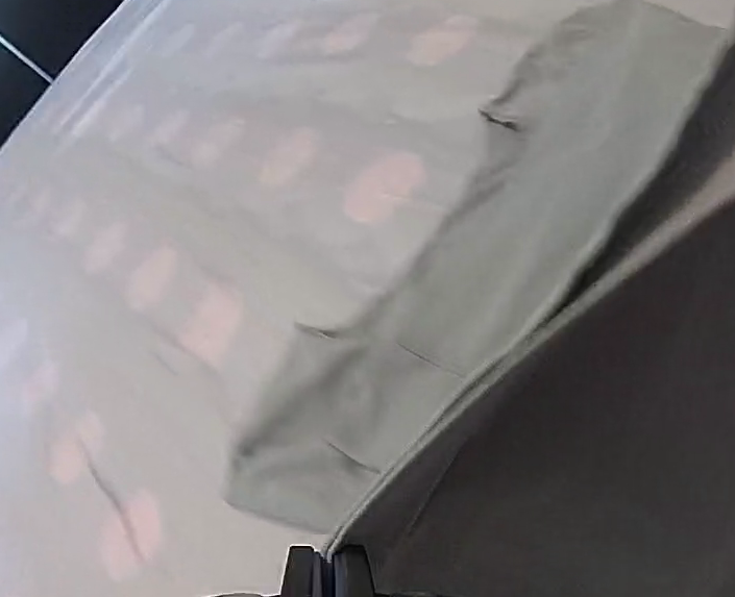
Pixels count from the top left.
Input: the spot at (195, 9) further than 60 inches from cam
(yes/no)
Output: No
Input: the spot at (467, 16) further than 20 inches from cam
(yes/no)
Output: Yes
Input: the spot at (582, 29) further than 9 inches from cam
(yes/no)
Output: Yes
